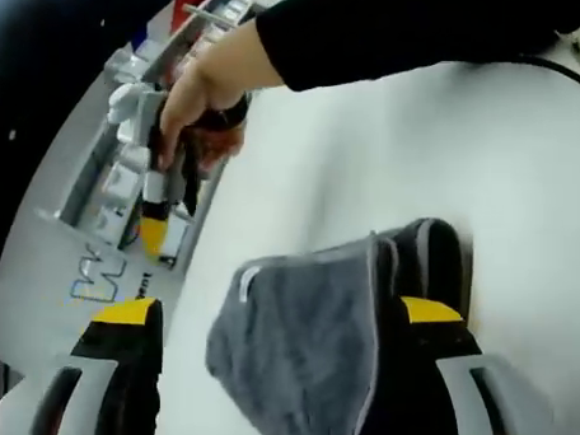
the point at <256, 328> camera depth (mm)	301
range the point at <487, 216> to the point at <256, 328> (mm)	265
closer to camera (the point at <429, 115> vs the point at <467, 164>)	point at <467, 164>
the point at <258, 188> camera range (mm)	592
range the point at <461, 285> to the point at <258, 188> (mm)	497
